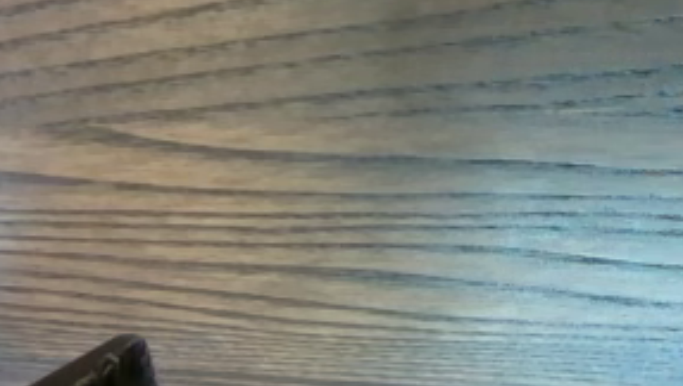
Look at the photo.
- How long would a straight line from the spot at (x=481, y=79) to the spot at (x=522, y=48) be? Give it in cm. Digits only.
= 1.1
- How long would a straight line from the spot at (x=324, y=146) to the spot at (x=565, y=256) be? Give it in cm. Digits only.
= 5.7
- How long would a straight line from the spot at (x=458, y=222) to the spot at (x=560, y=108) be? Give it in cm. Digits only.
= 3.6
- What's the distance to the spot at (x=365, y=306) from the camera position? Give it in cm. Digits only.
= 19.0
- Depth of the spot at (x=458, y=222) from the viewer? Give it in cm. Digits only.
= 16.8
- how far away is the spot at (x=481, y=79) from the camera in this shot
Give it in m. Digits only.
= 0.148
